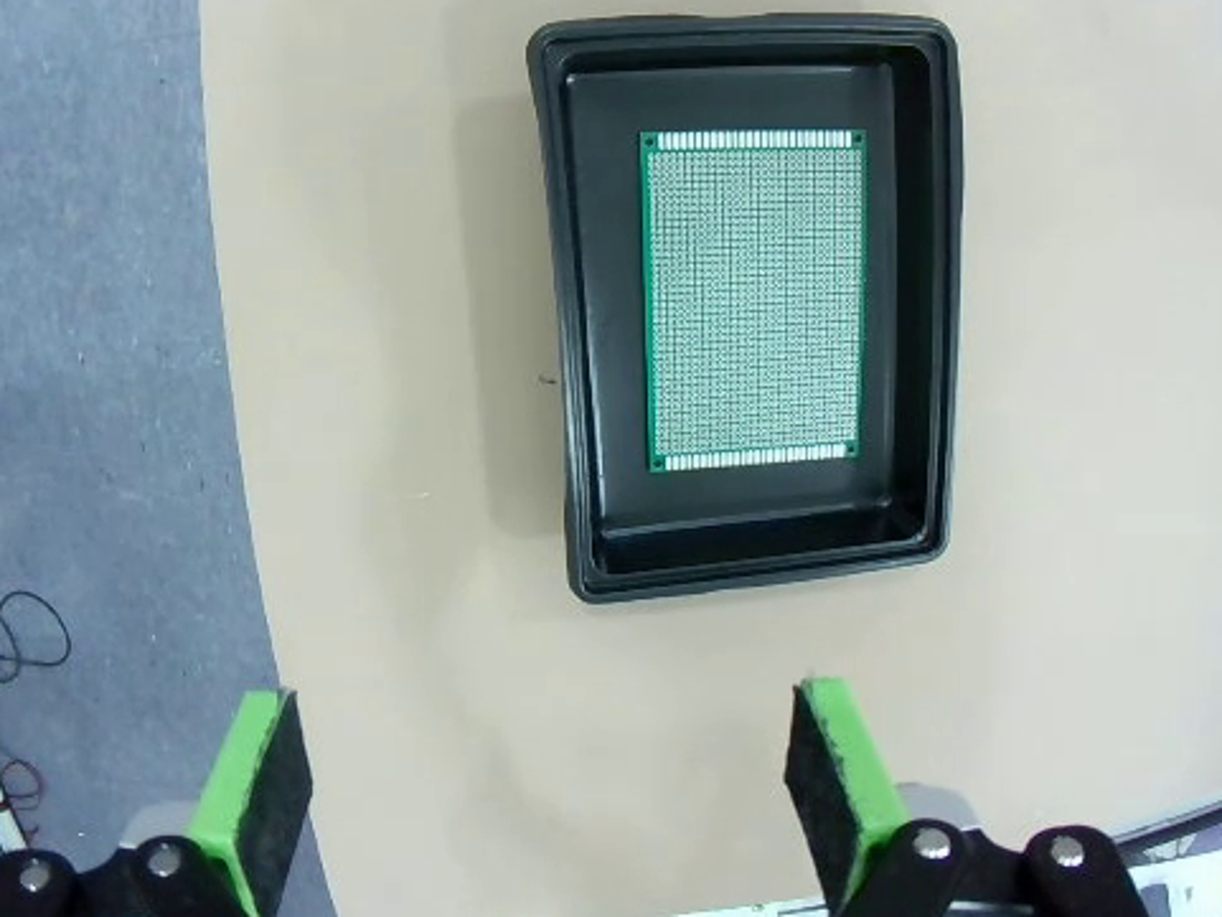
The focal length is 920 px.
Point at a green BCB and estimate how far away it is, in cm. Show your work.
Location: (755, 301)
Edge pixels: (753, 130), (753, 463)
Apparent size = 463 - 130 = 333 px
Real size ~ 11.9 cm
Depth = focal length * real size / apparent size = 920 * 11.9 / 333 = 32.9 cm
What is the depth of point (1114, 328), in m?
0.322
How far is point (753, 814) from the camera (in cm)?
38.6
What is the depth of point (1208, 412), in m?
0.336
